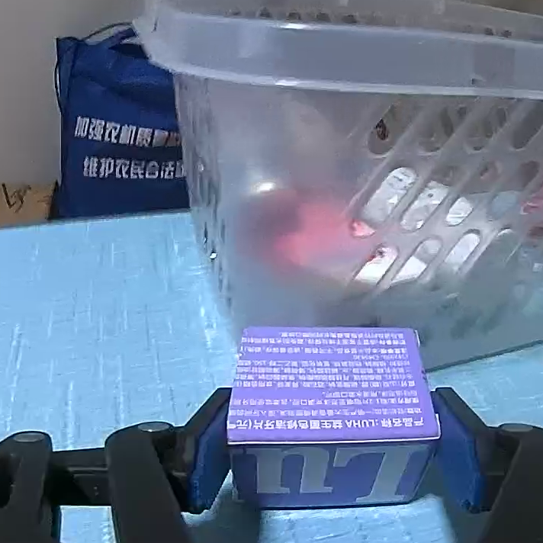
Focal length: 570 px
The breadth of the purple box seen at (331, 414) is about 51 mm.
The basket seen at (487, 180) appears at a camera distance of 174 mm.
Looking through the camera, the purple box seen at (331, 414) is about 136 mm away.
